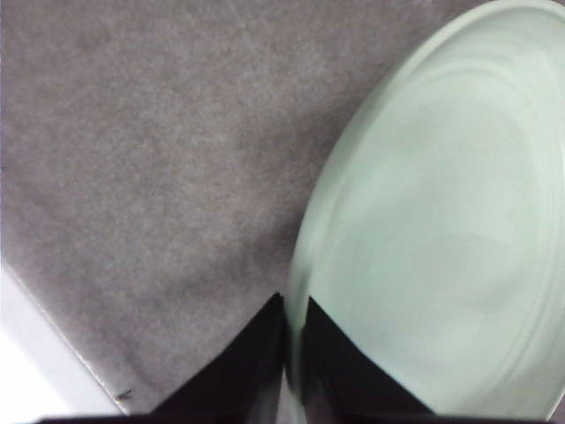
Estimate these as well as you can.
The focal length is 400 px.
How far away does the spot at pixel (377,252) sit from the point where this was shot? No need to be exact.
Roughly 15 cm from the viewpoint.
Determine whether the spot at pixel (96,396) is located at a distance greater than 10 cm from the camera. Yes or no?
Yes.
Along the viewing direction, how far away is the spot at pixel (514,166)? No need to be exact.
It's about 17 cm away.
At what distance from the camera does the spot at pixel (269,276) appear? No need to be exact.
The spot at pixel (269,276) sits about 21 cm away.
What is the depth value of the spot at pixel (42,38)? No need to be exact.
Close to 16 cm.
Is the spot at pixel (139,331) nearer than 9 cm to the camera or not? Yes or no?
No.
